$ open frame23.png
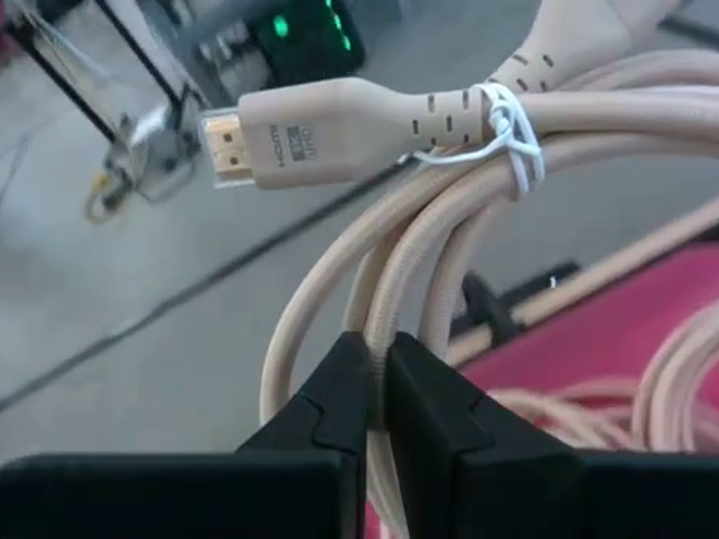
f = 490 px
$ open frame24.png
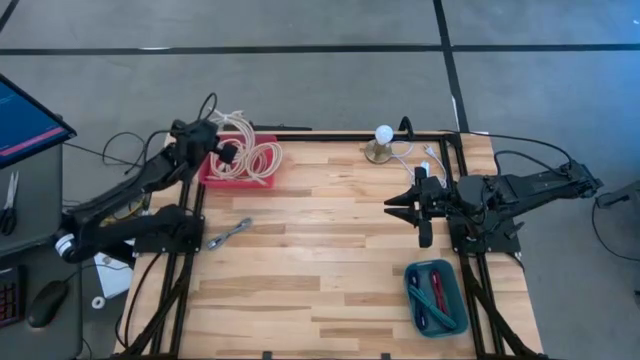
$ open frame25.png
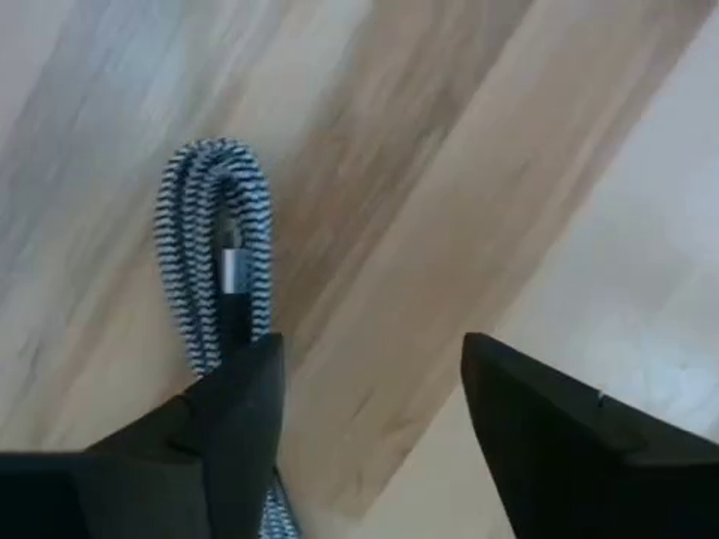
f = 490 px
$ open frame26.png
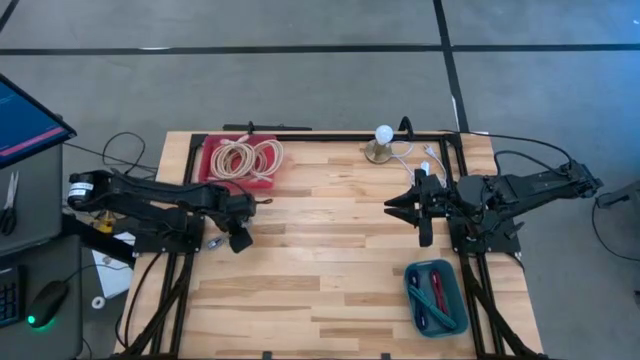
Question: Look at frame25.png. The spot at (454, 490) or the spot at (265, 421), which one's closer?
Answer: the spot at (265, 421)

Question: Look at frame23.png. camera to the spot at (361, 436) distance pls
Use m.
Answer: around 0.06 m

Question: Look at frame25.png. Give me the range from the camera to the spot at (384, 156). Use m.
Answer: around 0.13 m

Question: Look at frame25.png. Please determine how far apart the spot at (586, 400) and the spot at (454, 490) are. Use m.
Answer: around 0.10 m

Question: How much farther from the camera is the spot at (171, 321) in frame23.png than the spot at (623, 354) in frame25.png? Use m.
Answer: 1.84 m

